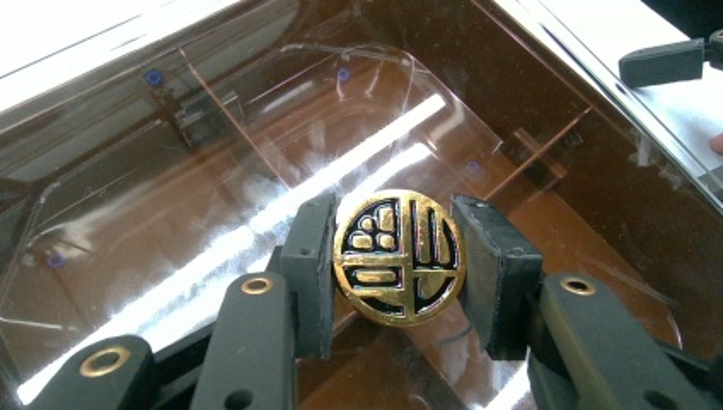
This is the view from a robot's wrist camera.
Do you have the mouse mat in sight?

No.

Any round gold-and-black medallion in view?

Yes.

